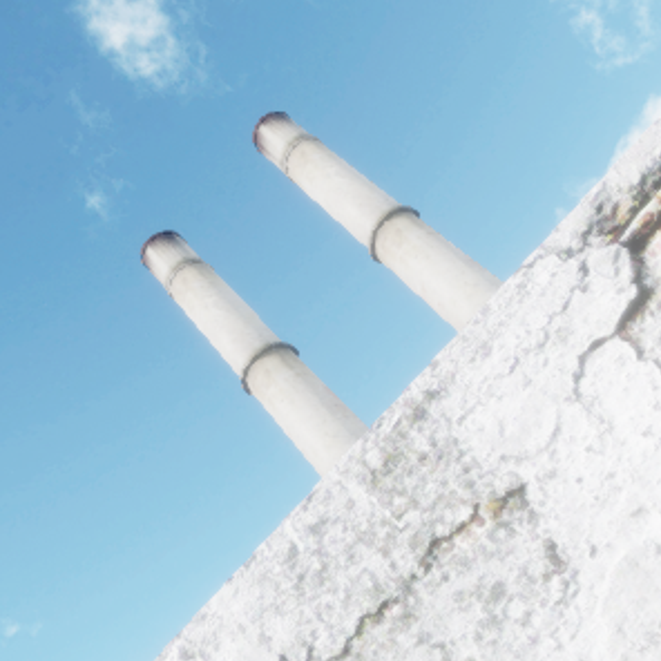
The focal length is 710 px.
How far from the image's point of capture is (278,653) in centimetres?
192

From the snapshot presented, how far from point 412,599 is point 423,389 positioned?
572 mm

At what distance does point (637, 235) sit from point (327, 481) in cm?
110

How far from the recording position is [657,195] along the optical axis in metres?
1.87

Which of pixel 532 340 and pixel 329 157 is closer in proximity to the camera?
pixel 532 340

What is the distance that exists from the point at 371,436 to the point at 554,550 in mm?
615

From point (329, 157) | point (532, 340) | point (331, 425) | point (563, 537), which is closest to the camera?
point (563, 537)

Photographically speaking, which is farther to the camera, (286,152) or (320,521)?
(286,152)

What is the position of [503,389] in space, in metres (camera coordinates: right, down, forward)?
(0.48, 0.16, 1.88)

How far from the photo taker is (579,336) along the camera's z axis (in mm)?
1832

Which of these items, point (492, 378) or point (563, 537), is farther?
point (492, 378)

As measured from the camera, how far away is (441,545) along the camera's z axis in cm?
180

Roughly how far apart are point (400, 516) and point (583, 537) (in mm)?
498

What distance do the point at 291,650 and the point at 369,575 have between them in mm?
293

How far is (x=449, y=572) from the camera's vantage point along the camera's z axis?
1.76 m

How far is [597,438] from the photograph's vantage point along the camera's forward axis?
1703 mm

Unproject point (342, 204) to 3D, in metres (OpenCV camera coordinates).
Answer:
(0.74, -4.74, 28.50)

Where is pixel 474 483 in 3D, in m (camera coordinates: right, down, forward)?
(0.39, 0.41, 1.82)

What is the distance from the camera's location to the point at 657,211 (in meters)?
1.86

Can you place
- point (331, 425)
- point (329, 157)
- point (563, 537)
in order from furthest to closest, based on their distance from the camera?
point (329, 157)
point (331, 425)
point (563, 537)

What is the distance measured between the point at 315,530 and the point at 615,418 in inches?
34.6

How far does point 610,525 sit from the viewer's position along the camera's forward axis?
161 cm

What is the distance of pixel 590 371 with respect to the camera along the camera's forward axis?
1778mm
